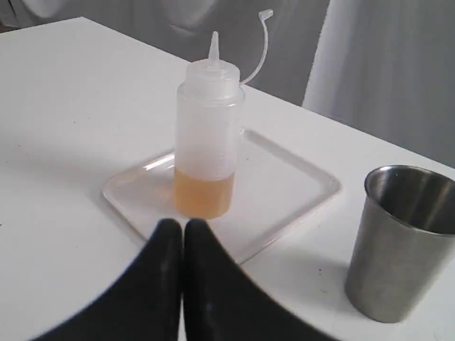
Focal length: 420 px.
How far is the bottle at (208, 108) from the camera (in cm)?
42.7
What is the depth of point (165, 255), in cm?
9.7
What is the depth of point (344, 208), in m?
0.525
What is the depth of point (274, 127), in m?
0.678
